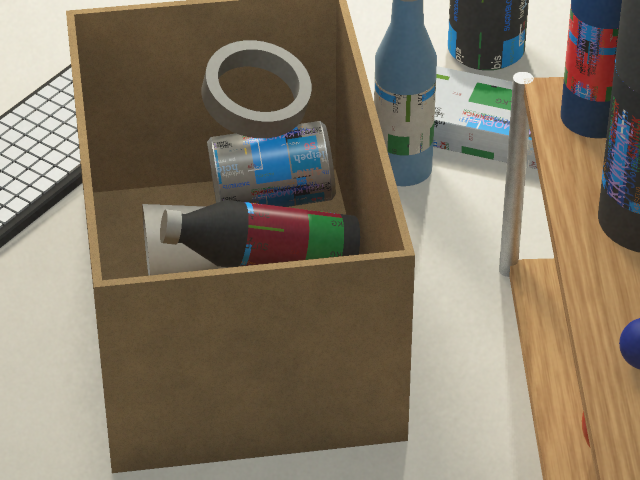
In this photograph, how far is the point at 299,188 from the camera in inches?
76.88

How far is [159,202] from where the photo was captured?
6.944 ft

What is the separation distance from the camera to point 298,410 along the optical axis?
1.836 m

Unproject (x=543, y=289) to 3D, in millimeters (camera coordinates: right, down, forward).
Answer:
(209, 46, 2006)

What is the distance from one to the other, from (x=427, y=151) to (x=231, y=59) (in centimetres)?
25.0

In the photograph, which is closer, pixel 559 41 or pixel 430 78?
pixel 430 78

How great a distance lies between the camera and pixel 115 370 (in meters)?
1.772

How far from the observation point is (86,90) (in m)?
2.043

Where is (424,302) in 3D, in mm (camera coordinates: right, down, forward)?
(98, 59, 2014)

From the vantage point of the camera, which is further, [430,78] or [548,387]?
[430,78]

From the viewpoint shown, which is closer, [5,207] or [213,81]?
[213,81]

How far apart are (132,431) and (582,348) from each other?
0.412m

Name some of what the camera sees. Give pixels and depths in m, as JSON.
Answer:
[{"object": "bottle", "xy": [261, 233], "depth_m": 1.886}]

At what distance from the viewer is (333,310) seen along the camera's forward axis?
5.784ft

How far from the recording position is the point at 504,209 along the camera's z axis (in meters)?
1.991

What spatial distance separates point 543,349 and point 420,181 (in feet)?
0.890

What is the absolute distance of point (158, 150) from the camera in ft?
6.905

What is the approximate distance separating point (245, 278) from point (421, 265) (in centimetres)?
36.3
